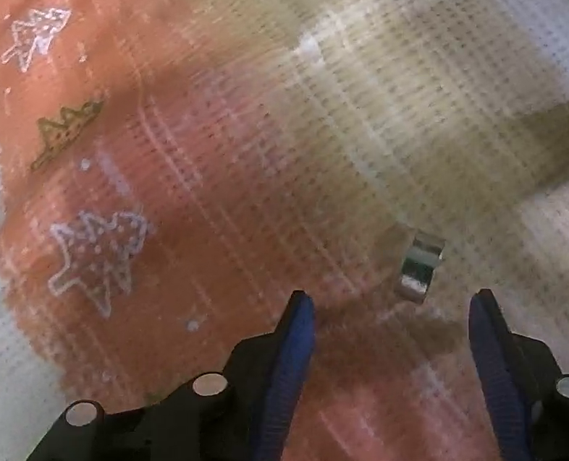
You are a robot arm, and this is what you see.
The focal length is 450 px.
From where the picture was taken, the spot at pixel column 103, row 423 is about 8.0 centimetres away.
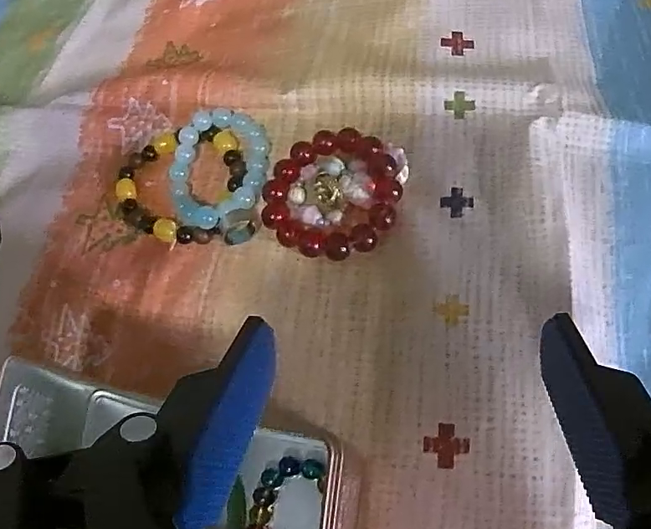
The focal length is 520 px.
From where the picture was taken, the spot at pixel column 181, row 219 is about 26.6 centimetres away.
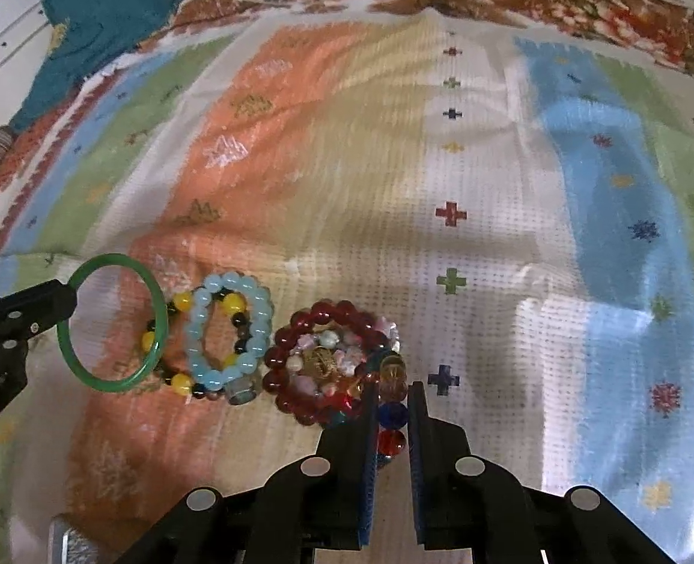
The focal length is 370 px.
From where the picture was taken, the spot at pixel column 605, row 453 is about 14.5 centimetres away.
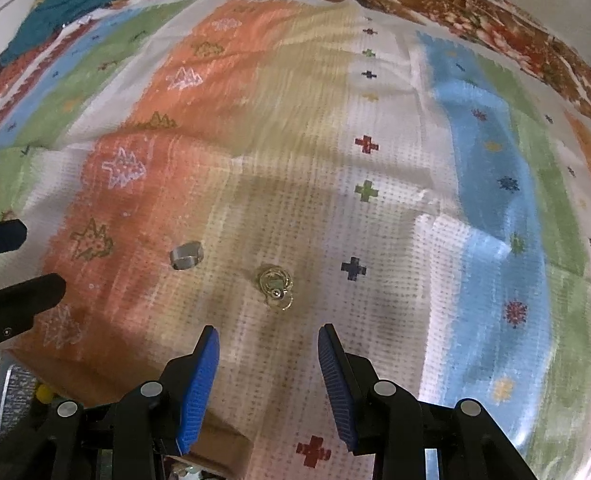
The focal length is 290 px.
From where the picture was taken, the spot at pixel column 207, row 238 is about 18.9 centimetres away.
